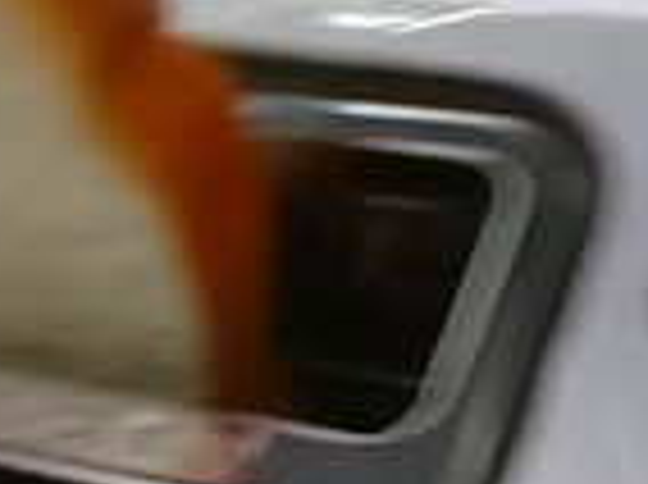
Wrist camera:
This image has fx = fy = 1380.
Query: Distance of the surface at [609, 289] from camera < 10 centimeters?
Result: Nope.
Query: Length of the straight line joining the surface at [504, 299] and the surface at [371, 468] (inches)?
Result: About 1 inch.
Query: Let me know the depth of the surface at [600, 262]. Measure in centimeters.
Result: About 14 centimeters.
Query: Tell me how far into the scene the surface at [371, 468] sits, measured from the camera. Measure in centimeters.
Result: About 13 centimeters.
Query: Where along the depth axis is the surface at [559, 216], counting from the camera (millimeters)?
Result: About 147 millimeters.
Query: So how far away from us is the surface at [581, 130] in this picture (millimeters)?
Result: About 153 millimeters.
